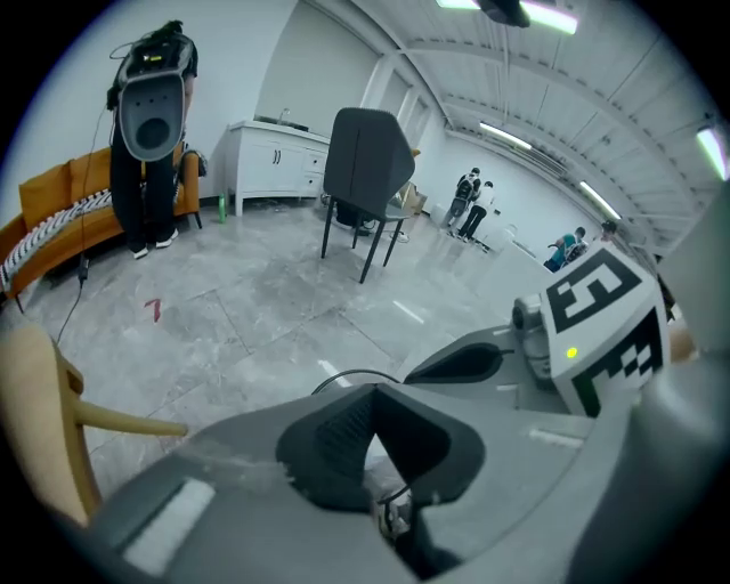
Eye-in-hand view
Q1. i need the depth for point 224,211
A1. 40.0 in

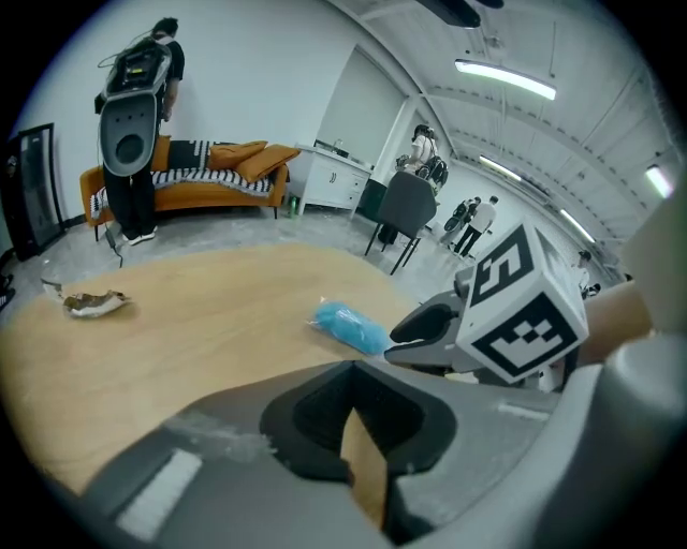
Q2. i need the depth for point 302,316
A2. 9.5 in

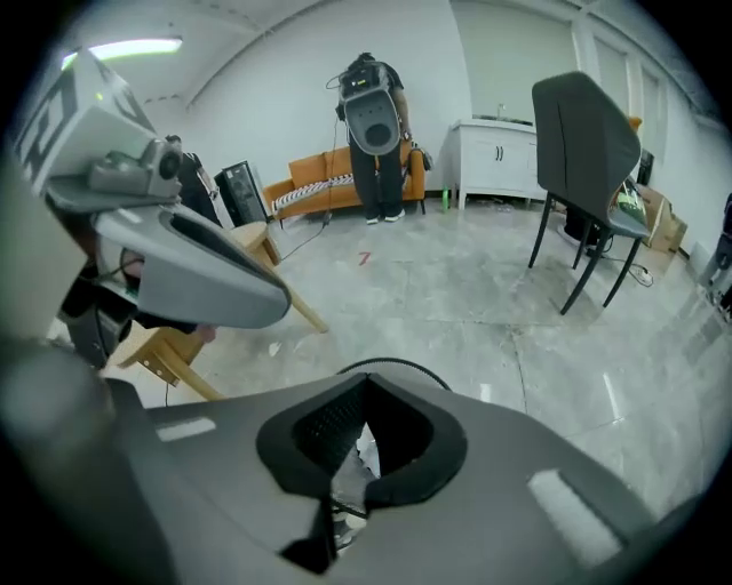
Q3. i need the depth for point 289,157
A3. 72.4 in

